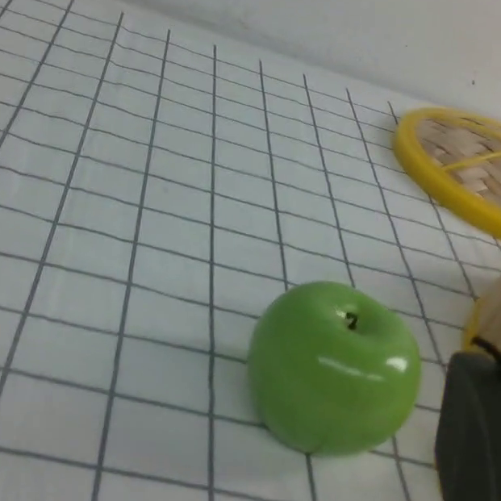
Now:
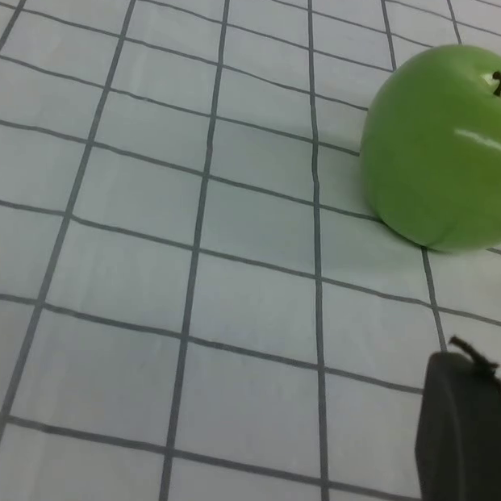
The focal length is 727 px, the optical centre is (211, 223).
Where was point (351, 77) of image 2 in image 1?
[246, 287]
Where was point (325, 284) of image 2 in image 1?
[217, 495]
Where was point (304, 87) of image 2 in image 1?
[204, 300]
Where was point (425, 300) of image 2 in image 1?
out of view
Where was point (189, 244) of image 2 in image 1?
[94, 463]
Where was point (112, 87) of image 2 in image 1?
[30, 312]
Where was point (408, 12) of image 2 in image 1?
[298, 222]
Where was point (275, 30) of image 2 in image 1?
[180, 246]
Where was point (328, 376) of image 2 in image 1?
out of view
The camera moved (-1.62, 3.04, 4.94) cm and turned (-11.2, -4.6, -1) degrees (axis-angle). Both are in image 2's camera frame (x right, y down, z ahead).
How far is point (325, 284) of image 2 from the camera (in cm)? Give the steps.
Match in image 1: (217, 495)
Lens distortion: small
Corrected for the turn = (217, 495) rotated by (11.2, 4.6, 1) degrees = (271, 343)
Parallax in y = 343 - 284 = 59 px
Pixels from centre = 343 - 223 = 120 px
Depth = (focal length · move down - pixels from centre · move ahead) / parallax = (727 · 3.04 - 120 · 4.94) / 59 = (2210.08 - 592.8) / 59 = 1617.28 / 59 = 27.4 cm
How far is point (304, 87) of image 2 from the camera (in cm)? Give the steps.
Match in image 1: (204, 300)
Lens distortion: small
Corrected for the turn = (204, 300) rotated by (11.2, 4.6, 1) degrees = (263, 158)
Parallax in y = 158 - 87 = 71 px
Pixels from centre = 158 - 223 = -65 px
Depth = (focal length · move down - pixels from centre · move ahead) / parallax = (727 · 3.04 - (-65) · 4.94) / 71 = (2210.08 - (-321.1)) / 71 = 2531.18 / 71 = 35.7 cm
